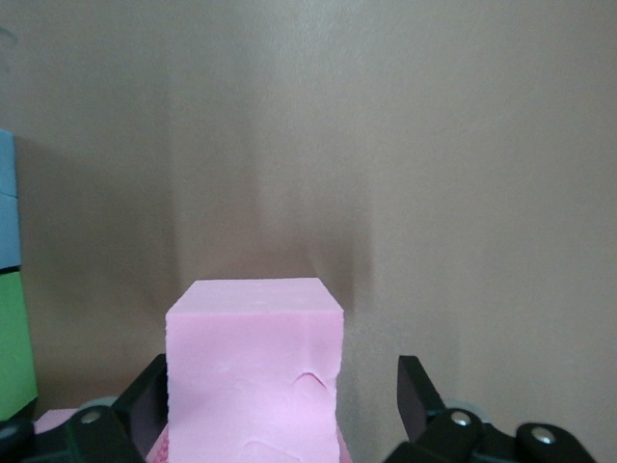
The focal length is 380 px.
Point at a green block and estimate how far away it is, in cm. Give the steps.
Pixel: (17, 381)
Opposite edges: (18, 272), (18, 410)
Size in the image = 410 - 272 = 138 px
Real size ~ 6.1 cm
Distance from the camera = focal length * real size / size in the image = 380 * 6.1 / 138 = 16.8 cm
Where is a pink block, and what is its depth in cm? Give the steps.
Pixel: (255, 344)
Opposite edges: (168, 370), (338, 370)
Size in the image = 338 - 168 = 170 px
Real size ~ 5.4 cm
Distance from the camera = focal length * real size / size in the image = 380 * 5.4 / 170 = 12.1 cm
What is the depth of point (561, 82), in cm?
20.0
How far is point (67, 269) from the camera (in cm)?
17.5
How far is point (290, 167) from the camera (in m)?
0.185
